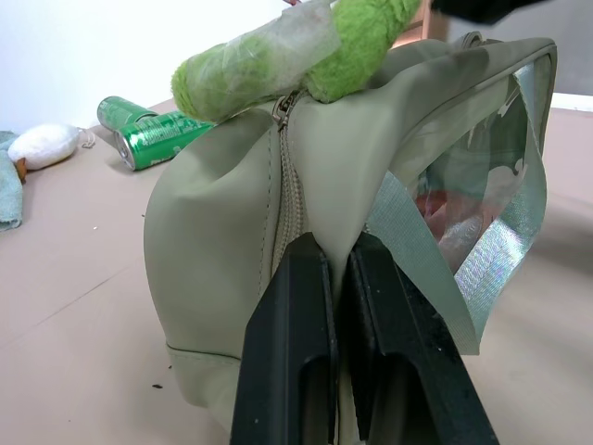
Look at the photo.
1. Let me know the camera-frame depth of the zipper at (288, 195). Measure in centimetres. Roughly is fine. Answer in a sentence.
The zipper at (288, 195) has a depth from the camera of 11 centimetres.
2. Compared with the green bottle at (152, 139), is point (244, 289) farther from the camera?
no
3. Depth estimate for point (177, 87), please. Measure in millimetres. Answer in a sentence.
Seen from the camera, point (177, 87) lies at a depth of 127 millimetres.
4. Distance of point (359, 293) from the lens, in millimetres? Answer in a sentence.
Looking through the camera, point (359, 293) is about 67 millimetres away.
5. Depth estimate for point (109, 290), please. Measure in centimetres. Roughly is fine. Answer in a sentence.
Point (109, 290) sits 28 centimetres from the camera.
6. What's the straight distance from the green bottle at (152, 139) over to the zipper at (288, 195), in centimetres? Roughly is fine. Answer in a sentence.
The green bottle at (152, 139) and the zipper at (288, 195) are 40 centimetres apart.
